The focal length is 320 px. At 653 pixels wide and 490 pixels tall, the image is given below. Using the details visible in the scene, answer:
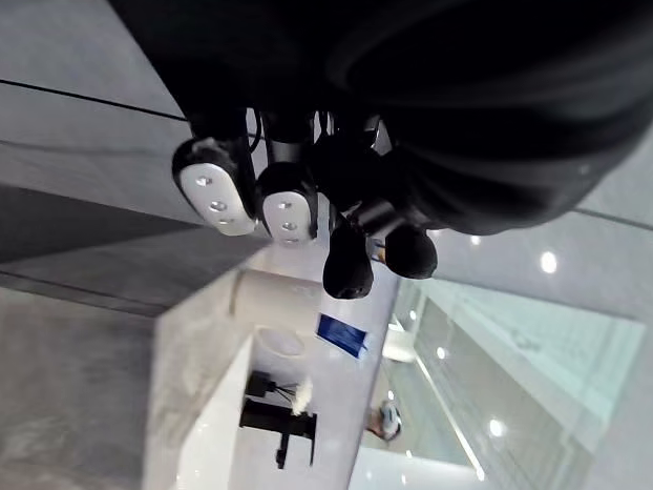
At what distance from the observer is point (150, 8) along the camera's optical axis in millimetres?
58

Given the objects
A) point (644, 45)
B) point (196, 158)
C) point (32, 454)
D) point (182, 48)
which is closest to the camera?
point (644, 45)

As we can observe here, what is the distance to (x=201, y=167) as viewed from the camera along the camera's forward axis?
89 mm

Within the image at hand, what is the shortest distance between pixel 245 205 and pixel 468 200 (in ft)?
0.232

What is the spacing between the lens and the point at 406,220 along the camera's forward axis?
90 mm

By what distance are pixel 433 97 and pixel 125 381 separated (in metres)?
0.291

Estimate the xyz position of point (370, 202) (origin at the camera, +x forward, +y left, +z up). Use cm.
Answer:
(9.4, -1.3, 1.2)

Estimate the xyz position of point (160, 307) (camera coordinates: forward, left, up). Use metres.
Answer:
(0.255, 0.132, -0.051)

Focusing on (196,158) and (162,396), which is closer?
(196,158)

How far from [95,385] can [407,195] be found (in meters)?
0.288

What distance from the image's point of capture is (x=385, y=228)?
97mm

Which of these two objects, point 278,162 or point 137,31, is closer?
point 137,31

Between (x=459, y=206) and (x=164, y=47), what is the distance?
2.68 inches

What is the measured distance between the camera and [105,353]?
0.244 m

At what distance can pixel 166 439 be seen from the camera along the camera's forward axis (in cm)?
28.4

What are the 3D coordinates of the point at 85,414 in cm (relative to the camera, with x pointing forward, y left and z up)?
(24.9, 18.9, -13.4)

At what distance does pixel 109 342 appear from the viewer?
0.243 meters

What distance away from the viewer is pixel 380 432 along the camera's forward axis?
0.871 meters

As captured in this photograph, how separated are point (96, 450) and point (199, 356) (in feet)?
0.368

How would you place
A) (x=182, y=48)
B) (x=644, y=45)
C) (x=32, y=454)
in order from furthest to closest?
1. (x=32, y=454)
2. (x=182, y=48)
3. (x=644, y=45)

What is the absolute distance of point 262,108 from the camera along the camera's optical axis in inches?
3.15

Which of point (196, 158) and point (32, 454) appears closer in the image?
point (196, 158)

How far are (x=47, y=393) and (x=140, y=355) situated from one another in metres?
0.081
